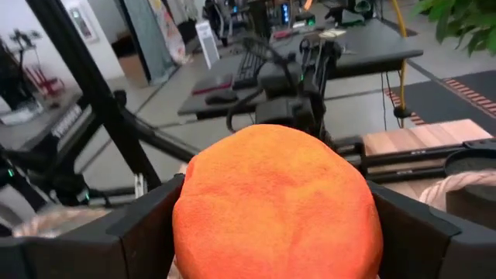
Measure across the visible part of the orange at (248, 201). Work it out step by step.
Real size ≈ 6.4 cm
Edge pixels: (177, 201), (373, 201)
Size in the image = 373 − 177 = 196 px
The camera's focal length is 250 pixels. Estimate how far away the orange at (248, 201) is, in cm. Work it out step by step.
Depth = focal length × real size / size in the image = 250 × 6.4 / 196 = 8.2 cm
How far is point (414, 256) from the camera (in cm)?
6.9
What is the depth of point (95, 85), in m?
0.436
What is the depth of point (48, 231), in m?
0.188
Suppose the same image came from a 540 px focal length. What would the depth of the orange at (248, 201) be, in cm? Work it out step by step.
Depth = focal length × real size / size in the image = 540 × 6.4 / 196 = 17.6 cm
